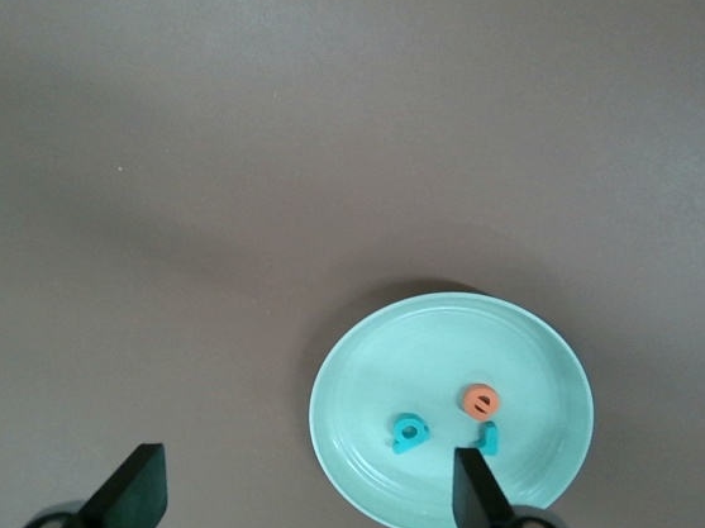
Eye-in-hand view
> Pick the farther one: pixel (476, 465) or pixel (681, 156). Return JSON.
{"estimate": "pixel (681, 156)"}
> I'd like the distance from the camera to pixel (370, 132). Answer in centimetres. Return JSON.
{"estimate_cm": 32.6}
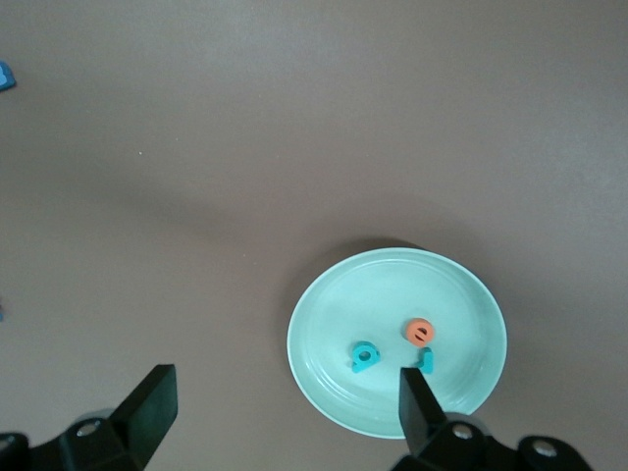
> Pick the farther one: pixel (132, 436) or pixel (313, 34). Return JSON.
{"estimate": "pixel (313, 34)"}
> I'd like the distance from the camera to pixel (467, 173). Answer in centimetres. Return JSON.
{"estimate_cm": 32.4}
